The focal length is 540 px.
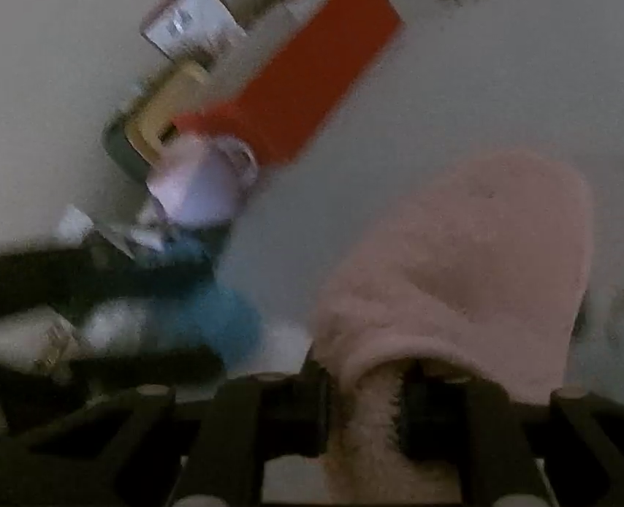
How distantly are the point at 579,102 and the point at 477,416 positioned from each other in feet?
1.209

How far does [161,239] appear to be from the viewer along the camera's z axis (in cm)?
69.1

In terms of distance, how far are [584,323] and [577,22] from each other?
1.076ft

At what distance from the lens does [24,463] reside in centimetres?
6.3

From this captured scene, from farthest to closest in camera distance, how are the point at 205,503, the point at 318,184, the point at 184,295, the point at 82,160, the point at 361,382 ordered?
1. the point at 82,160
2. the point at 318,184
3. the point at 184,295
4. the point at 361,382
5. the point at 205,503

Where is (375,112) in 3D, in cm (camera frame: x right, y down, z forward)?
(6.8, -15.3, 57.9)

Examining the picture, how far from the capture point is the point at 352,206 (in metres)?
0.486

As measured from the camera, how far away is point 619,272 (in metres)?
0.267

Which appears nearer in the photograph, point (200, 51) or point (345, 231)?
point (345, 231)

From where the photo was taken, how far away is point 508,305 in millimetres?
129

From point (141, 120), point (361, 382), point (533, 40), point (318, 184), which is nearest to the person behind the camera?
point (361, 382)

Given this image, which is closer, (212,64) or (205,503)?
(205,503)

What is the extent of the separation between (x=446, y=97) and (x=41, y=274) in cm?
41.4

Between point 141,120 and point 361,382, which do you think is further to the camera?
point 141,120

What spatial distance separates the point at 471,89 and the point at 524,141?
0.383ft

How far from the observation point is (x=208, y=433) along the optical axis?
0.081 metres

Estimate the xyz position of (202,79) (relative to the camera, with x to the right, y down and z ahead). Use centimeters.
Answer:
(-17.7, -27.1, 81.6)

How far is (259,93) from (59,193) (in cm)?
49.2

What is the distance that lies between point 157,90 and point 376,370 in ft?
2.523

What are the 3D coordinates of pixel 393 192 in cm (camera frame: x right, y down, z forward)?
(6.9, -5.2, 46.0)

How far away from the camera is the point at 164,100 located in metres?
0.790

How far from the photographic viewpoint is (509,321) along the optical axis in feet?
0.418

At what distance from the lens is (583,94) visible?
1.226 ft
